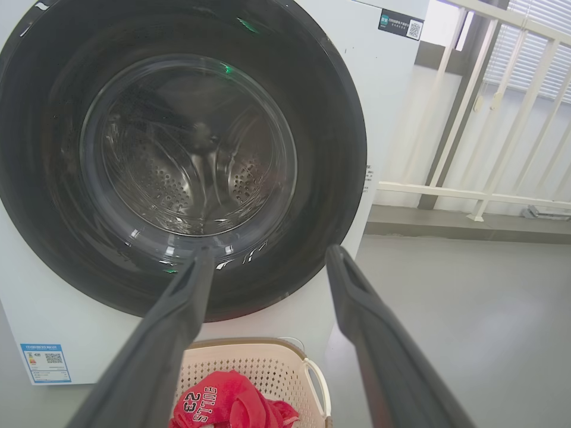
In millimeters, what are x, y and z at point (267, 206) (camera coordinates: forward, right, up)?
(482, -31, 11)

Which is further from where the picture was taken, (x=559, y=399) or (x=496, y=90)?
(x=496, y=90)

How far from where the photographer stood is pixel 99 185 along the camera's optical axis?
40.3cm

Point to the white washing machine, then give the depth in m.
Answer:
(394, 72), 0.422 m

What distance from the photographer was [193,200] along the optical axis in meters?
0.48

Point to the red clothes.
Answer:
(228, 407)

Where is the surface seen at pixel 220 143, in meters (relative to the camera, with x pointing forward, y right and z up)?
(0.444, -0.100, 0.107)

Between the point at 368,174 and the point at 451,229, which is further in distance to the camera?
the point at 451,229

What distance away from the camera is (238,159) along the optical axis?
0.46 m

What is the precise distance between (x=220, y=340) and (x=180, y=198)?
11.18 inches

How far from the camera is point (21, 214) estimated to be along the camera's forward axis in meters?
0.34

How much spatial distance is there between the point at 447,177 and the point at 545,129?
0.55 metres

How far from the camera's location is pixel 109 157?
400mm

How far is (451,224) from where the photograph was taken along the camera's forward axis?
1.64 meters

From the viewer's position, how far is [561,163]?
180.3cm

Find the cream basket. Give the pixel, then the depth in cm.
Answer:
(251, 356), 57.1 cm

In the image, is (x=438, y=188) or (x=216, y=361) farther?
(x=438, y=188)

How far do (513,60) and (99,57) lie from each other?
181.0 cm

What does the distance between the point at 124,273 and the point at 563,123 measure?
2270 mm

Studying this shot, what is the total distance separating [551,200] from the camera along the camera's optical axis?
1.92 metres
